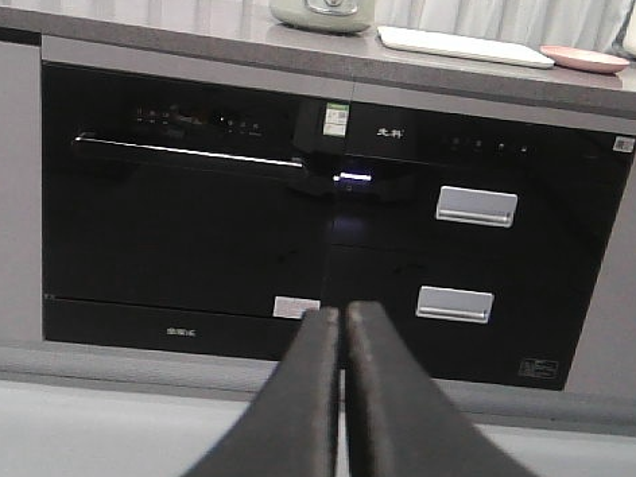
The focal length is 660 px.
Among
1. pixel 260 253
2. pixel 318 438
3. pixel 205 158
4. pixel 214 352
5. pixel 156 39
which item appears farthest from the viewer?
pixel 214 352

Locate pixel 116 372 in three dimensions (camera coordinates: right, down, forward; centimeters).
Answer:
(-45.4, 30.1, 156.3)

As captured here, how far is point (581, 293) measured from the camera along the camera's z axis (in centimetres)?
147.7

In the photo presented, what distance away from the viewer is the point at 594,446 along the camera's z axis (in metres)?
1.596

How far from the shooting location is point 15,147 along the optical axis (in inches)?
51.70

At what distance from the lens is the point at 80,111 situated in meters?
1.285

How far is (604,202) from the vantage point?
1.385 metres

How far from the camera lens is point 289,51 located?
1236 mm

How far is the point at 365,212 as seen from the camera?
139.0 centimetres

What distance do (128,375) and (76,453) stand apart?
220mm

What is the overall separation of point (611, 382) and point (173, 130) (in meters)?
1.144

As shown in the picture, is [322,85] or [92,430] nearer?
[322,85]

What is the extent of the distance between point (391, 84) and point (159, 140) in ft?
1.540

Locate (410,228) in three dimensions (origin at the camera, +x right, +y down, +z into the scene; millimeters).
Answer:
(195, -21, 1407)

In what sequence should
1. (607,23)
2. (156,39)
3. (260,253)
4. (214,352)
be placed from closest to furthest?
(156,39) → (260,253) → (214,352) → (607,23)

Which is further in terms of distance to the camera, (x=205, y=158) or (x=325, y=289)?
(x=325, y=289)

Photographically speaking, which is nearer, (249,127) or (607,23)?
(249,127)

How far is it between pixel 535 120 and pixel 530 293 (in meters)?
0.395

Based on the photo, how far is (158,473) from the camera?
4.467 ft

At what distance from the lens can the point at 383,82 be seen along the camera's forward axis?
1266 millimetres

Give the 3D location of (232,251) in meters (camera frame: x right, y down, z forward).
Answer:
(-0.180, 0.027, 1.422)

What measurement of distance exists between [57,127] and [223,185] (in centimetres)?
33.4

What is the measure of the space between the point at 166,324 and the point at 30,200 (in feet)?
1.264
